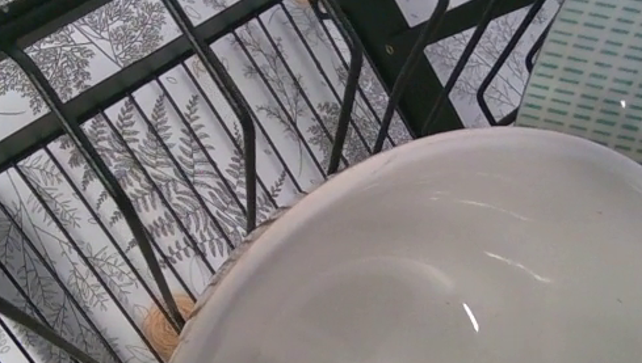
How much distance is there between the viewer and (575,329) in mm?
129

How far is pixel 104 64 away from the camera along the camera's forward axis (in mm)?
319

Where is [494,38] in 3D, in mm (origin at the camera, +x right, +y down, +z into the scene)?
(124, -103, 435)

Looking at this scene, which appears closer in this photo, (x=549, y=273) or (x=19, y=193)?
(x=549, y=273)

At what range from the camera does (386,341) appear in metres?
0.12

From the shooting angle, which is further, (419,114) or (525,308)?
(419,114)

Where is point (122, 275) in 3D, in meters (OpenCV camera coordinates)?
(-0.116, 0.055, 0.316)

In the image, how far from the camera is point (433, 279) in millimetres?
127

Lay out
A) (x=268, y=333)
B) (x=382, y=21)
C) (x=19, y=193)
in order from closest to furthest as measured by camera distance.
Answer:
(x=268, y=333) → (x=19, y=193) → (x=382, y=21)

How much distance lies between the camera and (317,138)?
37.2 cm

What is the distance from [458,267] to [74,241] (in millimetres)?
248

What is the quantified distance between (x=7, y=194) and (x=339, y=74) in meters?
0.22

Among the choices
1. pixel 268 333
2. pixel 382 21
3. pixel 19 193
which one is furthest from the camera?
pixel 382 21

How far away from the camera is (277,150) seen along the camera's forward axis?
361 mm

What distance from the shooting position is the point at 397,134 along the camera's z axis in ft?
1.30

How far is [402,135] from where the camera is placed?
0.40 metres

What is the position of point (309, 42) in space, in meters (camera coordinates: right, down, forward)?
(-0.009, -0.089, 0.373)

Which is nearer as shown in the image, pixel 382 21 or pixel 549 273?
pixel 549 273

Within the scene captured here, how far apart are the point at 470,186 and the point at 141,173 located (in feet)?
0.83

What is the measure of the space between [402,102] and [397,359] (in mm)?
269

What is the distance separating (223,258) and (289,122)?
3.80 inches

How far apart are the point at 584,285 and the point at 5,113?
29.1 centimetres

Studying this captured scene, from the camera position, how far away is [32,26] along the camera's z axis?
0.09m
